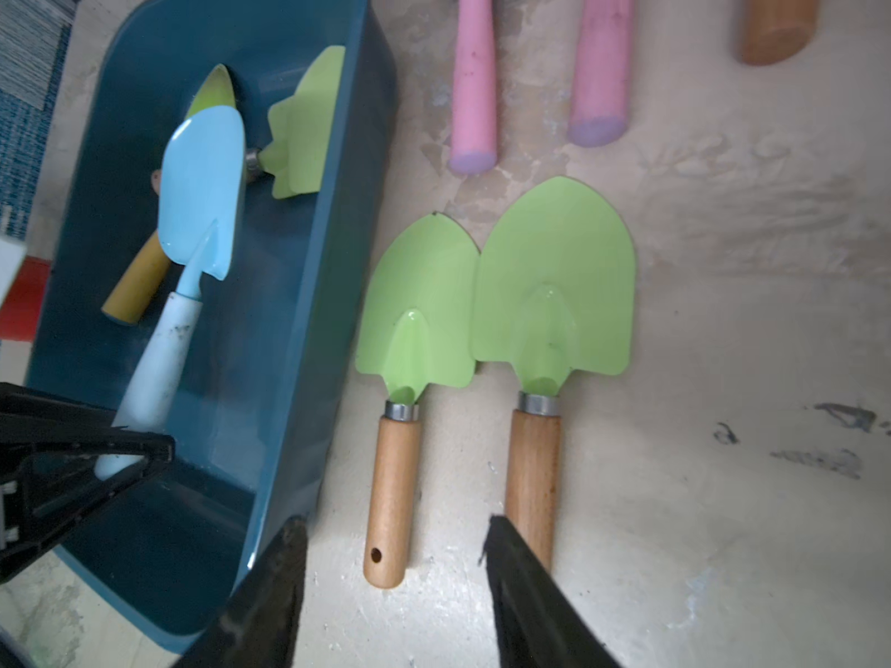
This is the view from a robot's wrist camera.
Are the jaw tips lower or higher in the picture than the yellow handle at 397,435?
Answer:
Lower.
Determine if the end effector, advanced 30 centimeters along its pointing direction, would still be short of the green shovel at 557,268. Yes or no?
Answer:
No.
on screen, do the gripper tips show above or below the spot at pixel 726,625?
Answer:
Above.
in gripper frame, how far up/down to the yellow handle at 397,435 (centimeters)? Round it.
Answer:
down by 4
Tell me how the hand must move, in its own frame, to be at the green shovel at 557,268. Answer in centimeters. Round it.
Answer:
right by 8, then up by 3, then forward by 12
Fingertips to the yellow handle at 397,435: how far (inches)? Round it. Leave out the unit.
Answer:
4
